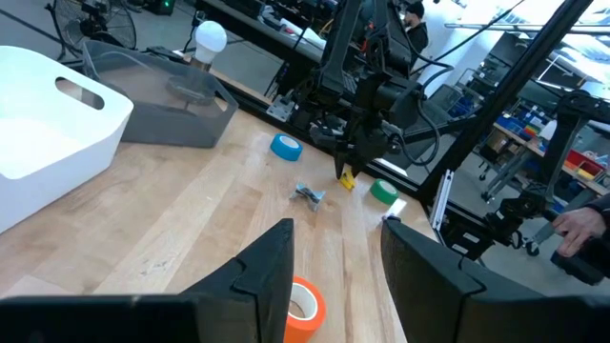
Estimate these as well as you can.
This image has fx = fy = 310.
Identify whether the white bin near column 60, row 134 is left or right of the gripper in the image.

left

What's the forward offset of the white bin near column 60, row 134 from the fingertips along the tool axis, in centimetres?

25.8

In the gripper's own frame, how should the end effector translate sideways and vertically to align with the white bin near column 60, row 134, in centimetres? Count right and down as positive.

-30.3, 2.4

